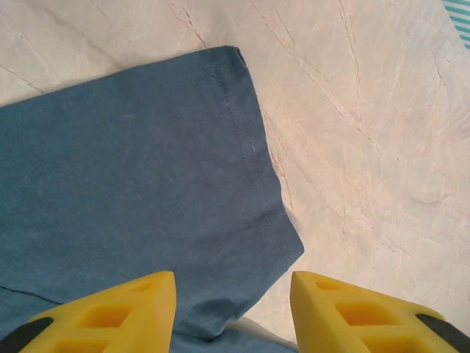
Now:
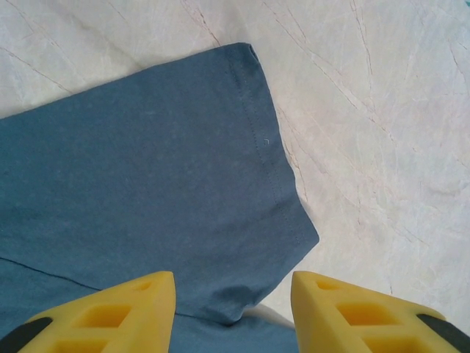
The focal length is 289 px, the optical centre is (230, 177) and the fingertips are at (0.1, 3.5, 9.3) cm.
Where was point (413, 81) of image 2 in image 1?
[399, 92]
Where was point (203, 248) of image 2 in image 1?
[183, 260]
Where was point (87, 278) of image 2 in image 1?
[56, 293]
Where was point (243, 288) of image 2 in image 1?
[225, 301]
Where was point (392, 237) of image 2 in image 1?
[376, 247]
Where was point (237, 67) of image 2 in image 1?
[223, 71]
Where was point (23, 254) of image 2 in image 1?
out of view
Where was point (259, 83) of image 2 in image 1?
[246, 88]
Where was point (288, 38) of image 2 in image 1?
[276, 43]
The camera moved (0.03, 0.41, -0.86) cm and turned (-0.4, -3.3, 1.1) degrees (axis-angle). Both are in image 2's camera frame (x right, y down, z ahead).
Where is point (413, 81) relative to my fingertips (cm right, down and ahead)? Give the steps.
Same point in image 1: (399, 92)
Lens distortion: small
With the camera's turn undone = (399, 92) rotated by (0.4, 3.3, -1.1) degrees = (421, 83)
Shift in x = 421 - 413 = 8 px, too small to triangulate
Depth by eye ~ 24.9 cm
Right of the camera ~ 16.0 cm
Down from the camera ~ -8.3 cm
Offset = (right, down, depth) - fingertips = (16.0, -8.3, 24.9) - (0.1, 3.5, 9.3) = (15.9, -11.8, 15.6) cm
Between the fingers? no
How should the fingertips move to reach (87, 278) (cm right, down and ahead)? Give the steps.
Same point in image 1: (56, 293)
Lens distortion: small
With the camera's turn undone = (56, 293) rotated by (0.4, 3.3, -1.1) degrees = (81, 290)
Shift in y = 290 - 278 = 12 px
Pixels from centre = 290 - 177 = 113 px
Depth = (focal length * move down - pixels from centre * move ahead) / shift = (289 * 0.41 - 113 * (-0.86)) / 12 = (118.49 - (-97.18)) / 12 = 215.67 / 12 = 18.0 cm
Right of the camera ~ -9.1 cm
Down from the camera ~ 6.3 cm
Offset = (right, down, depth) - fingertips = (-9.1, 6.3, 18.0) - (0.1, 3.5, 9.3) = (-9.2, 2.8, 8.7) cm
Between the fingers? no
